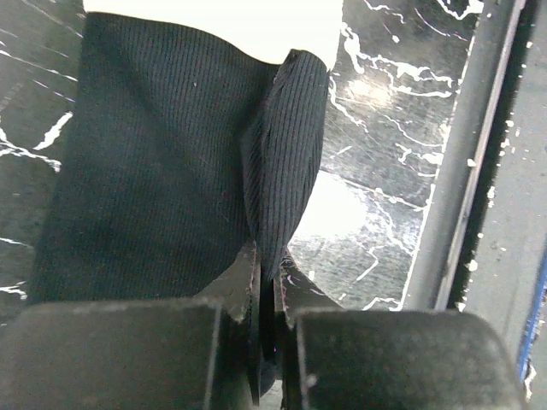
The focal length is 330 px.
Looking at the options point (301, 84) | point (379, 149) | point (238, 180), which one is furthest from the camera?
point (379, 149)

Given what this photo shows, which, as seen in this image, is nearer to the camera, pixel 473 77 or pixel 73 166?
pixel 73 166

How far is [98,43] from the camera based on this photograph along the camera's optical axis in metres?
0.16

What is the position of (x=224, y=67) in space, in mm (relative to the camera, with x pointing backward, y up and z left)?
(-167, 71, 25)

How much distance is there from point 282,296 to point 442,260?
0.558 feet

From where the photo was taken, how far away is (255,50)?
0.17 meters

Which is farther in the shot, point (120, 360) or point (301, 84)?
point (301, 84)

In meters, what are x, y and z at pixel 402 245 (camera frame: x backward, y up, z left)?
(-0.206, -0.023, -0.079)

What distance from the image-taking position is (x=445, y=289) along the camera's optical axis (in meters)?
0.22

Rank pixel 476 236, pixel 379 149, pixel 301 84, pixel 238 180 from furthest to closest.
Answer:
pixel 476 236 > pixel 379 149 > pixel 238 180 > pixel 301 84

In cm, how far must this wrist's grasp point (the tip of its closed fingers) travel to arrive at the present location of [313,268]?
5.1

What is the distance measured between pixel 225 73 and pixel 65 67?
0.08 meters

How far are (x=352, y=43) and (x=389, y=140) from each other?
61 millimetres

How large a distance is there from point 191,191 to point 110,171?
39mm

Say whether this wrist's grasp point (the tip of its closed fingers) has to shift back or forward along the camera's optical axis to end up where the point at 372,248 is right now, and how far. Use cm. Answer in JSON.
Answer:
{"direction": "forward", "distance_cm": 5.1}

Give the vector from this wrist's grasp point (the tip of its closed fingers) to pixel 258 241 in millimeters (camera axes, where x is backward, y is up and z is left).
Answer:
(17, 6, 4)

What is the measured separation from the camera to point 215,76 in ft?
0.54

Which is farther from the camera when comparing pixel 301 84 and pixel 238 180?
pixel 238 180

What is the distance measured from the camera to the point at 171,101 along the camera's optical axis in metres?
0.16

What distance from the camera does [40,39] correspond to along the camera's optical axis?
15.5cm

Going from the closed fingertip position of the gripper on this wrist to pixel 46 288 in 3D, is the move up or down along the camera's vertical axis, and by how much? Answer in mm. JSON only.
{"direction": "down", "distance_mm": 18}

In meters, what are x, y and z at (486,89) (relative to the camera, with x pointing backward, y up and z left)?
(-0.225, 0.081, -0.144)

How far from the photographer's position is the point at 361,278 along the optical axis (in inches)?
7.85

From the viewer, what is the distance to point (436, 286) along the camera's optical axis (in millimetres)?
216

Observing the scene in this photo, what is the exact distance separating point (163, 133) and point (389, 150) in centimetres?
13.0

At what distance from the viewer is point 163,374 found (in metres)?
0.03

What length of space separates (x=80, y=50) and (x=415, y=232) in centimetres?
20.8
